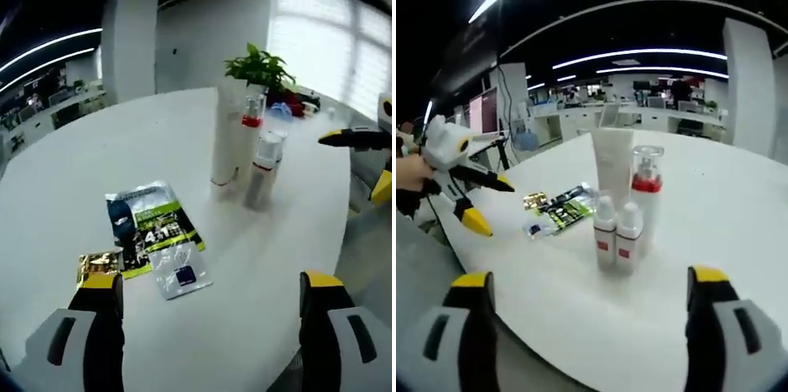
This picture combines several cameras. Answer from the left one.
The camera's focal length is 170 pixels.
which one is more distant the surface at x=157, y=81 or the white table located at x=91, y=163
The surface at x=157, y=81
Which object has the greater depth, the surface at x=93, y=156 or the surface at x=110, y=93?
The surface at x=110, y=93
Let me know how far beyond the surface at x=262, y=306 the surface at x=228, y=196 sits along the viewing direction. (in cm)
Roughly 13.2 centimetres
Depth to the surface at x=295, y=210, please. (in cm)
Roughly 27.1 centimetres
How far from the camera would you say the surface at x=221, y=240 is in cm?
Roughly 23.0 centimetres
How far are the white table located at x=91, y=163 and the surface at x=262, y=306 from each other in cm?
Roughly 45.5 centimetres
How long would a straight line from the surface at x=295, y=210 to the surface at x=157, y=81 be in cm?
Roughly 358.3 centimetres
